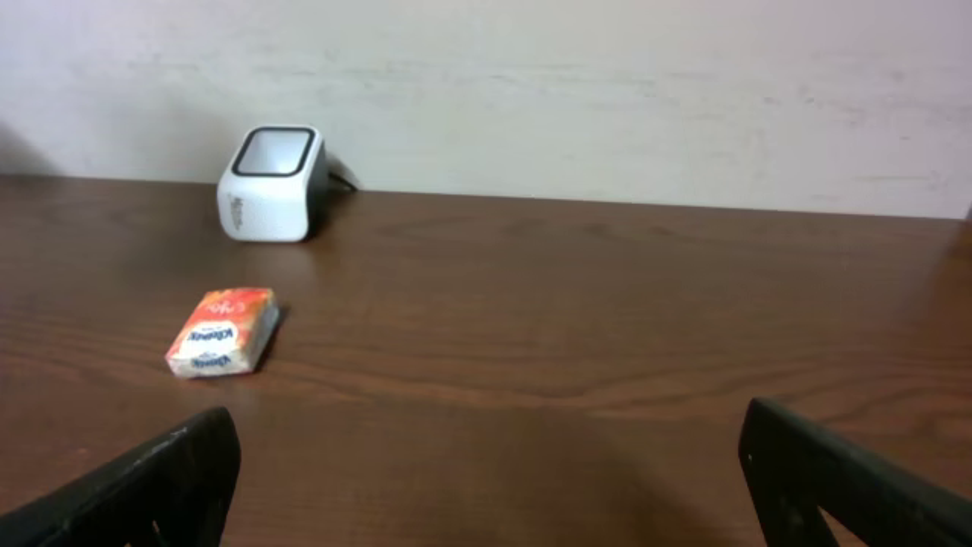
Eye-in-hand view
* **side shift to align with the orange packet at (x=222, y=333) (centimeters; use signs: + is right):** -17.3
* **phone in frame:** no
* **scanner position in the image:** (x=275, y=183)
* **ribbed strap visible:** no
